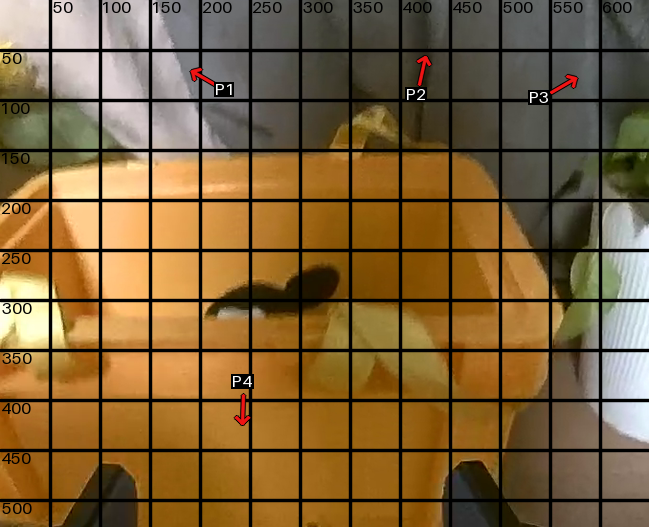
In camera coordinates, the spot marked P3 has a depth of 36.0 centimetres.
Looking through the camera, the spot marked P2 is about 40.6 centimetres away.
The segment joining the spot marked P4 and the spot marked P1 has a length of 34.1 centimetres.
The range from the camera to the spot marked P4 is 24.0 centimetres.
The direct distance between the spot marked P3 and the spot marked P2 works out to 10.9 centimetres.
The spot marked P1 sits 47.7 centimetres from the camera.
